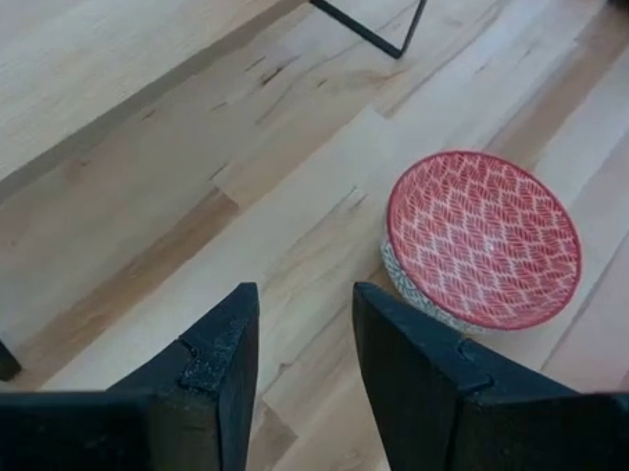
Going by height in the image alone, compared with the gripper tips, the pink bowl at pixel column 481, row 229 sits higher.
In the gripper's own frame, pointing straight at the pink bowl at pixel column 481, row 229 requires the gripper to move down.
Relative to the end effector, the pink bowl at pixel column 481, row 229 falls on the right.
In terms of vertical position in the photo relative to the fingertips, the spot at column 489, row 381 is further down.
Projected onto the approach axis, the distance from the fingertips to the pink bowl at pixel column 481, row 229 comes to 0.218 metres.
